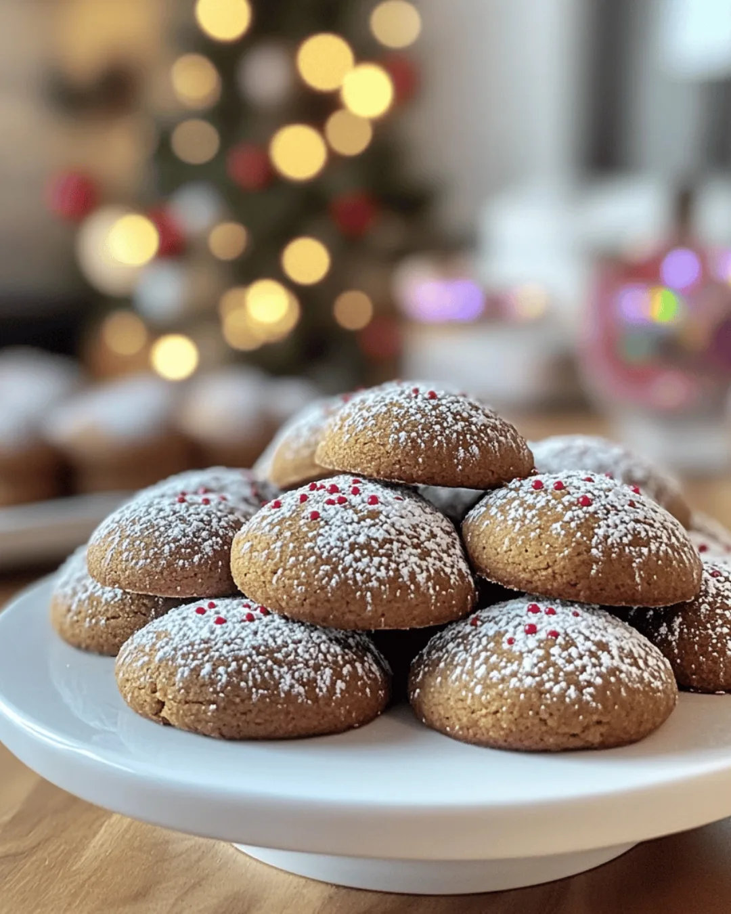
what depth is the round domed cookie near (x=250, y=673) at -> It's 355 mm away.
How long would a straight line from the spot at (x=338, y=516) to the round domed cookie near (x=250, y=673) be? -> About 46 mm, straight-line.
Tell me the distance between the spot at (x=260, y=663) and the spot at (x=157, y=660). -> About 26 mm, straight-line.
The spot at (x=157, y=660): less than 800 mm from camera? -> Yes
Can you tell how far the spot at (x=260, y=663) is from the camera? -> The depth is 357 mm.
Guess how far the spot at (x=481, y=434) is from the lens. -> Roughly 394 mm.
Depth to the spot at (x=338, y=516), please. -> Maybe 377 mm.
